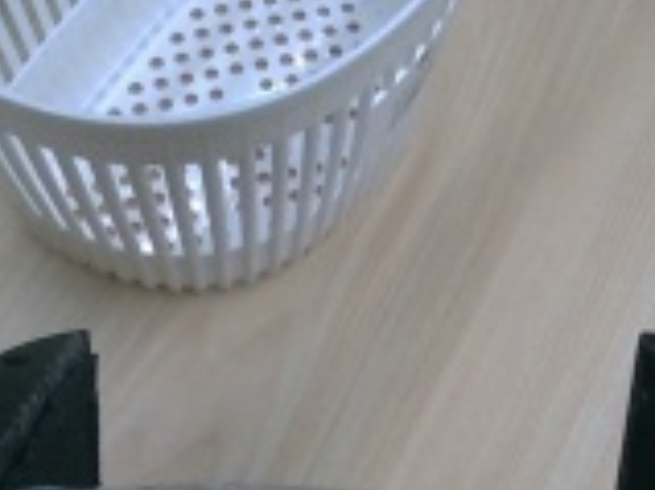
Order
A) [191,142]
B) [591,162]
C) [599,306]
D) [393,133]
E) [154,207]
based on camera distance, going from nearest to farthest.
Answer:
1. [191,142]
2. [154,207]
3. [393,133]
4. [599,306]
5. [591,162]

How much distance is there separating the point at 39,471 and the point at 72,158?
4.84 inches

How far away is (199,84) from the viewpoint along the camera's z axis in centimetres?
29.8

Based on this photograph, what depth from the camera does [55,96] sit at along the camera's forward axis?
0.913 feet

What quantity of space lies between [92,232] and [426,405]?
106 millimetres

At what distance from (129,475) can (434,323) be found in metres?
0.100

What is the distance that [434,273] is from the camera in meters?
0.277

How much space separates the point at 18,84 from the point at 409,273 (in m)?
0.129

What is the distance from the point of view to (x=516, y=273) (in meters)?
0.279

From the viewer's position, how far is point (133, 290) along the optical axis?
26.9 centimetres

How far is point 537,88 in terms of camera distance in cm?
30.9

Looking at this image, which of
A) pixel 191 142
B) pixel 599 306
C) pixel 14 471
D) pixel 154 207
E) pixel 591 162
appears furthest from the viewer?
pixel 591 162

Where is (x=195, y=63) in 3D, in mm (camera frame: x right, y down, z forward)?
(-44, -59, 301)

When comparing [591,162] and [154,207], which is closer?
[154,207]

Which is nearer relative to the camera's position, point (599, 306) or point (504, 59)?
point (599, 306)

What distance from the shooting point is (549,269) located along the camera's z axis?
280 mm

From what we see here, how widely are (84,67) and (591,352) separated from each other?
0.179m

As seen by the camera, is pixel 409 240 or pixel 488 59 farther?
pixel 488 59

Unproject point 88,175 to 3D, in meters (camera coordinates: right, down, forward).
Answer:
(-0.055, -0.016, 0.206)

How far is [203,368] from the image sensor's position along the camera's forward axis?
260mm

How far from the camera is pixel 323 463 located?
0.249 m

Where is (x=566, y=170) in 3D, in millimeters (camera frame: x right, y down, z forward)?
(77, -23, 296)

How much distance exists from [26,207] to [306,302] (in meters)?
0.085
